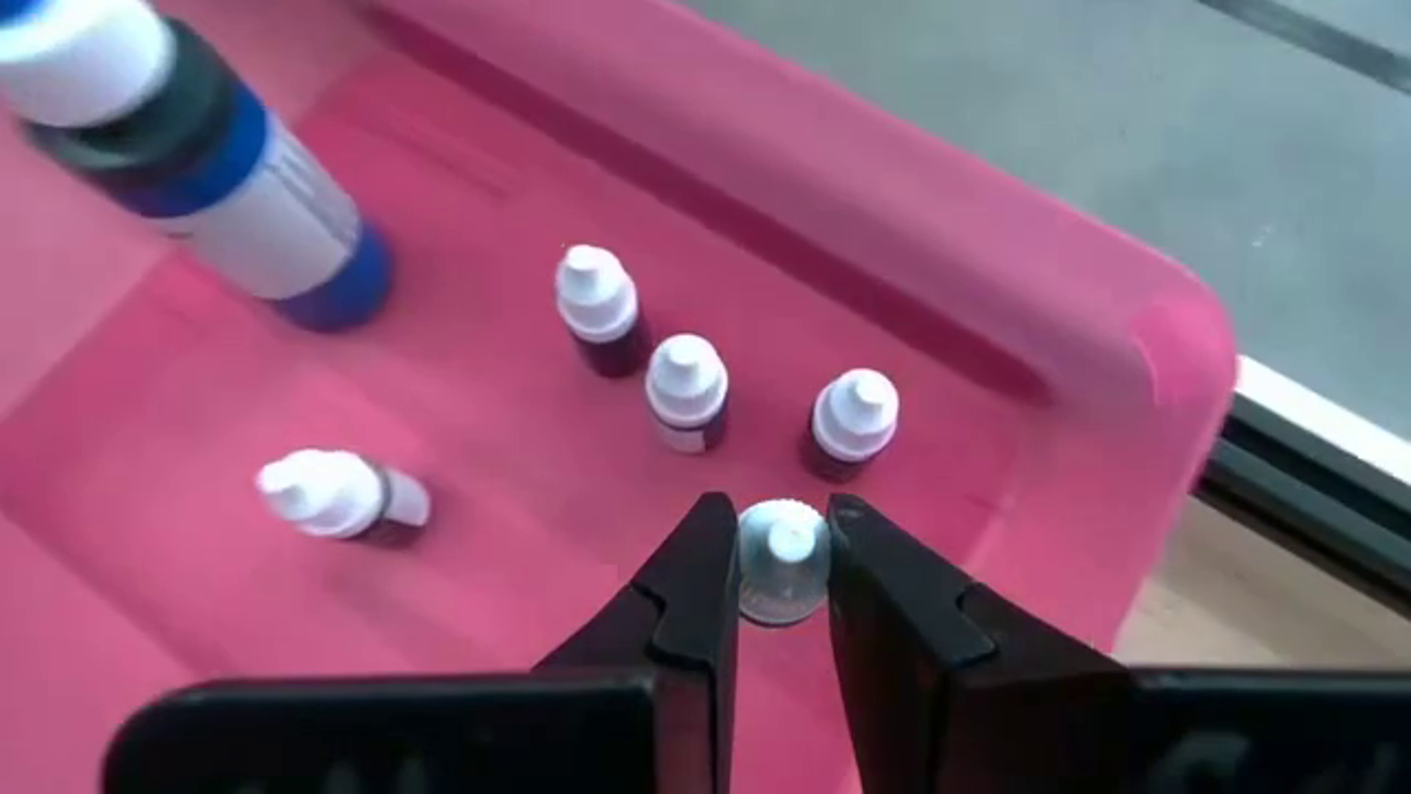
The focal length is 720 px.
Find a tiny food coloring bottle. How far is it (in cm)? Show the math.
Pixel: (779, 554)
Opposite edges: (784, 499), (784, 625)
Size in the image = 625 - 499 = 126 px
Physical size ≈ 1.7 cm
Distance = focal length · physical size / size in the image = 720 · 1.7 / 126 = 9.7 cm
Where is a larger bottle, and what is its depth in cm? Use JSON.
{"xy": [210, 155], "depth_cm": 13.0}
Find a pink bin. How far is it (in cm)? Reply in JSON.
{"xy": [1103, 329], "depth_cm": 14.1}
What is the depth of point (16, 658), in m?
0.17
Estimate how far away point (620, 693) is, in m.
0.04
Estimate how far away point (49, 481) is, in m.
0.18
